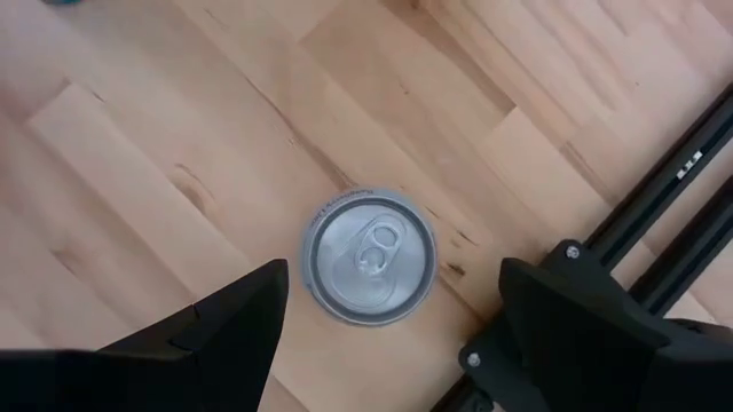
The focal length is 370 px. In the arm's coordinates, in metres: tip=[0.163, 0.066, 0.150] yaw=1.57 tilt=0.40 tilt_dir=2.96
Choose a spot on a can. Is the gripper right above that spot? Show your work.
Can: at (370, 253)
Going straight down, the gripper lands at: (382, 259)
Error right in the picture ≈ -0.005 m
Error up in the picture ≈ 0.002 m
Picture right, in the arm's axes = (cos(yaw), sin(yaw)) = (cos(1.57), sin(1.57)) = (0.001, 1.000)
Picture up, in the arm's axes = (-sin(yaw), cos(yaw)) = (-1.000, 0.001)
Move = error right * picture right + error up * picture up = -0.005 * (0.001, 1.000) + 0.002 * (-1.000, 0.001) = (-0.002, -0.005) m
Goal = tip + move = (0.163, 0.066) + (-0.002, -0.005) = (0.161, 0.061) m
Distance to move = sqrt((-0.002)^2 + (-0.005)^2) = 0.005 m
Lined up (within 0.02 m)? 0.005 < 0.02, so yes
